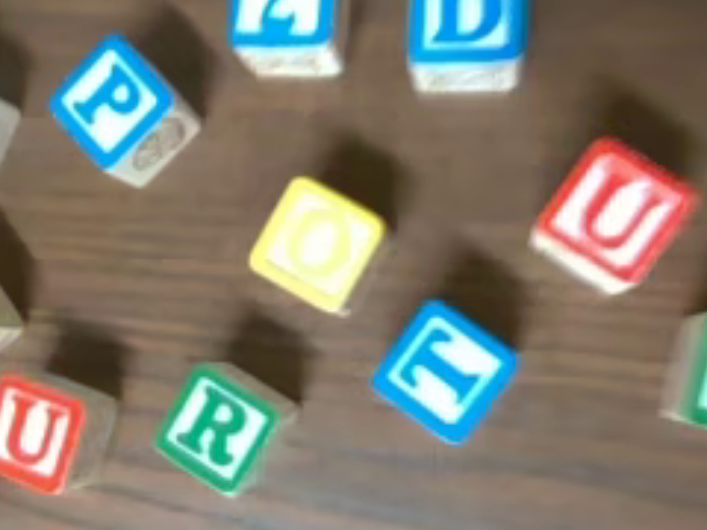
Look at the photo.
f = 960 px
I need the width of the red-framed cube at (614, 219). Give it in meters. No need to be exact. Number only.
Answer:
0.03
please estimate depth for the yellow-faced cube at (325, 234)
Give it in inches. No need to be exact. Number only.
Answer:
11
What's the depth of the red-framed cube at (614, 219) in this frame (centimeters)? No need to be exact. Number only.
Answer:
25
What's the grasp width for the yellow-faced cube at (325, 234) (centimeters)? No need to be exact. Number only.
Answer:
3
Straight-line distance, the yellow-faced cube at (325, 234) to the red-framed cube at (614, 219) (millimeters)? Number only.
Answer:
77
